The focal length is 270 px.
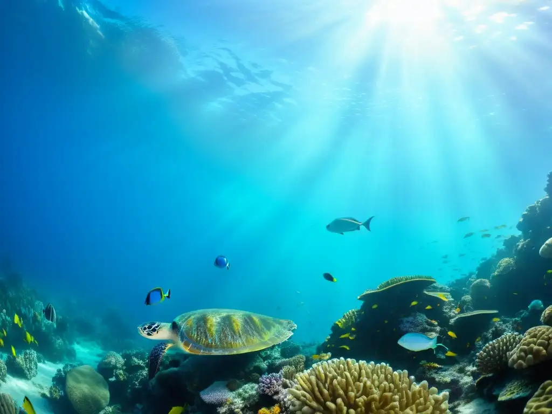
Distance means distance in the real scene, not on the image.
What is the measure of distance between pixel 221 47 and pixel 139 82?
36.9 ft

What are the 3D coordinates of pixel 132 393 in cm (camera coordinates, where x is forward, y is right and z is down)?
(845, -447, 581)

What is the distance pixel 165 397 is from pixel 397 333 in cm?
601

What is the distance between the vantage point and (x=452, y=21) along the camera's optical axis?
1894 centimetres

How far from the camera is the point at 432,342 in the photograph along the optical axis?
16.1 ft

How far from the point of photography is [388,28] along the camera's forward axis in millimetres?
20719

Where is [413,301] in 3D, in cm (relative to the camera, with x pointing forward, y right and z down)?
(759, 383, 263)

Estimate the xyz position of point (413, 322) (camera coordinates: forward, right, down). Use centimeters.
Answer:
(712, 359, 303)

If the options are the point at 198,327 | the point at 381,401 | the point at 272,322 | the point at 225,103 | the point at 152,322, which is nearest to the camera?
the point at 381,401

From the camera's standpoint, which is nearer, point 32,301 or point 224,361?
point 224,361

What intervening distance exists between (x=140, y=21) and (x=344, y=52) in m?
17.5

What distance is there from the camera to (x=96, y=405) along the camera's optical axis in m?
9.13

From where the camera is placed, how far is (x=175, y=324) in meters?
4.96

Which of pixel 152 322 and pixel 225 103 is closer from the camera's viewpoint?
pixel 152 322

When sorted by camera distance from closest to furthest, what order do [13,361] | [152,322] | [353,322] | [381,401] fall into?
[381,401], [152,322], [353,322], [13,361]

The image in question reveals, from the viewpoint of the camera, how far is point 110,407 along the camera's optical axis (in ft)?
29.0

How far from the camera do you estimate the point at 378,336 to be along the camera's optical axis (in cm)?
758

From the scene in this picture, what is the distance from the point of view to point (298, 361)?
663 cm

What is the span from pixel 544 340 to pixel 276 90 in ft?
99.0

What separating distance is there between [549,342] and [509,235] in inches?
800

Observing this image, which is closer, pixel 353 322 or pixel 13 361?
pixel 353 322

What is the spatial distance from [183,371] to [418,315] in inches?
242

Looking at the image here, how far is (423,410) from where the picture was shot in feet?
9.55
